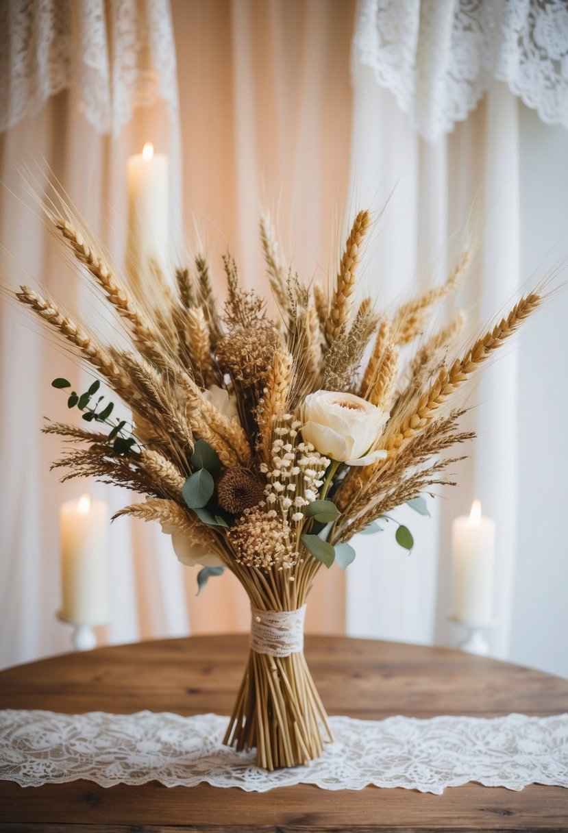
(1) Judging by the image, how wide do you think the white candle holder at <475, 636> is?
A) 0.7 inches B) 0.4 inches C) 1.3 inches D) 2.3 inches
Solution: D
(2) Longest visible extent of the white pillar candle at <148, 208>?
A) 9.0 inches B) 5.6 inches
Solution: B
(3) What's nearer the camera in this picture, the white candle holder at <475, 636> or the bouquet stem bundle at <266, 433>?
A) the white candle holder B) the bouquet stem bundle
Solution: B
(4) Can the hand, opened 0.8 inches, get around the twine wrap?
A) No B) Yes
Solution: A
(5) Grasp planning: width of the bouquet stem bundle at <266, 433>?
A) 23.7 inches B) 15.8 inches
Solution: B
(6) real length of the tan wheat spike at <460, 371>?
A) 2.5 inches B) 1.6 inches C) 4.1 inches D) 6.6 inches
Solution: D
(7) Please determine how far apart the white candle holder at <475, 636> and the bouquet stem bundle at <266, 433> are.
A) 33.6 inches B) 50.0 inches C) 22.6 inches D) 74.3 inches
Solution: C
